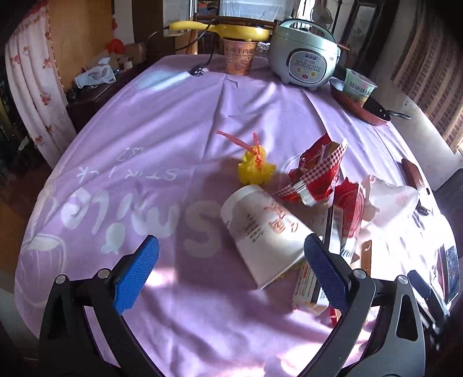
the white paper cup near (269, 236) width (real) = 54mm
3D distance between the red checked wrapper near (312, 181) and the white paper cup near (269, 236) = 62mm
